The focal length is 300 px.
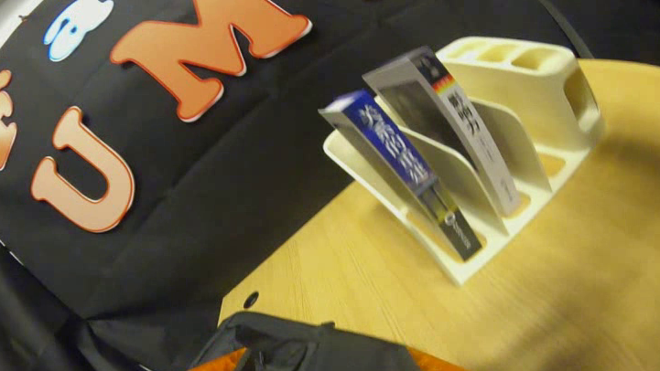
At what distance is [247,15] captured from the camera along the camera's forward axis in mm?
522

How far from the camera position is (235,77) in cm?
57.4

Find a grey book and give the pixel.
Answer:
(455, 135)

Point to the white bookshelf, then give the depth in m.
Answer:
(462, 272), 0.305 m

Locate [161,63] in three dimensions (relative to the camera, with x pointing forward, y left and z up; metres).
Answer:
(0.510, 0.352, 0.320)

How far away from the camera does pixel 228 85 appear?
1.892 ft

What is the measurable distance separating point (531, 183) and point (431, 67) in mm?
215

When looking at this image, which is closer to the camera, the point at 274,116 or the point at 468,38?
the point at 468,38

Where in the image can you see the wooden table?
[601, 263]

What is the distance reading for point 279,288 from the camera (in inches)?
22.87

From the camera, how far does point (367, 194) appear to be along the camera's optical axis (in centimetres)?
64.8

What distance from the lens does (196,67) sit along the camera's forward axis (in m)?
0.54

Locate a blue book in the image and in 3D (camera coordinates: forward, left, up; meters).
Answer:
(400,163), at (0.266, -0.065, 0.025)

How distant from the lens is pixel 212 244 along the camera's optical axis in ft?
2.29

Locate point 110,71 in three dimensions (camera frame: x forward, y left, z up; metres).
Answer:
(0.483, 0.485, 0.327)

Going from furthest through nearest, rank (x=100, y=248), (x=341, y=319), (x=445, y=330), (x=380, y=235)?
(x=100, y=248), (x=380, y=235), (x=341, y=319), (x=445, y=330)

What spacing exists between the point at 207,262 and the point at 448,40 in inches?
35.30

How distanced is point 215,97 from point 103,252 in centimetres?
56.8

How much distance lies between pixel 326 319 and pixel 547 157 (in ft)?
1.42

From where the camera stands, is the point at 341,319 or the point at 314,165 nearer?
the point at 341,319

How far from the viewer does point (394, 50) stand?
0.63 metres
